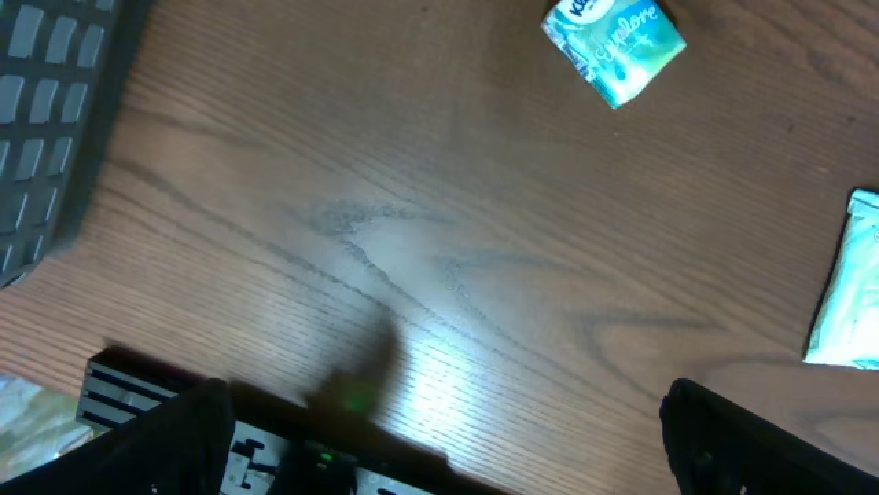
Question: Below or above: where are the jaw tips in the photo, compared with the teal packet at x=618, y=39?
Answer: below

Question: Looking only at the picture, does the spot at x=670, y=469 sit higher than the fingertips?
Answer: no

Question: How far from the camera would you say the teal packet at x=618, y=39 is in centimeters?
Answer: about 26.8 cm

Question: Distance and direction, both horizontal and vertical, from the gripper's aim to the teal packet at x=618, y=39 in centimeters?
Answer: right 10.8 cm and up 6.8 cm

